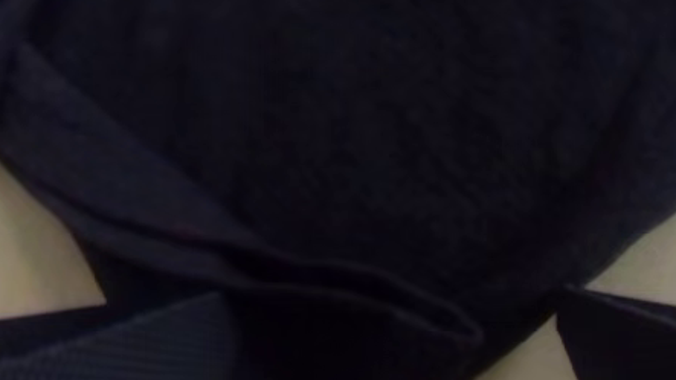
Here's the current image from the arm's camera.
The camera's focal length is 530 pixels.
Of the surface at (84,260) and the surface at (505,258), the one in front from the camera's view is the surface at (505,258).
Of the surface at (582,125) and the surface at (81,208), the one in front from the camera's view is the surface at (582,125).
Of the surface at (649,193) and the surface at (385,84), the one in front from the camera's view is the surface at (649,193).
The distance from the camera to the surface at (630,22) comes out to 123 mm.
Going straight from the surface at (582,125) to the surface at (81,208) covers 142 mm.
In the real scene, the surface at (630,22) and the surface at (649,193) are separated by 49 mm, point to point.
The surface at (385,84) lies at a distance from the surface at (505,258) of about 56 mm.
